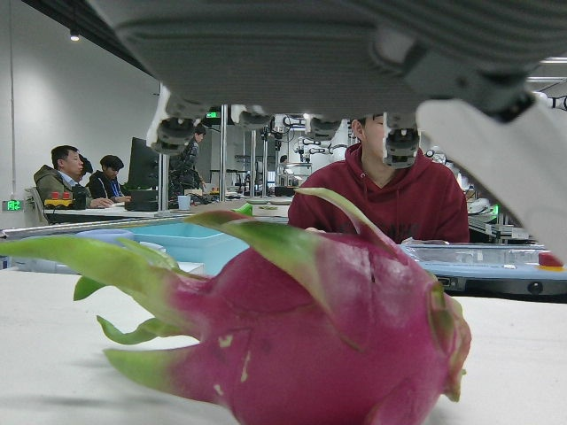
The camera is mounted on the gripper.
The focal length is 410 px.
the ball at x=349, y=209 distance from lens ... not in view
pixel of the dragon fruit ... x=293, y=345
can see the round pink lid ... no
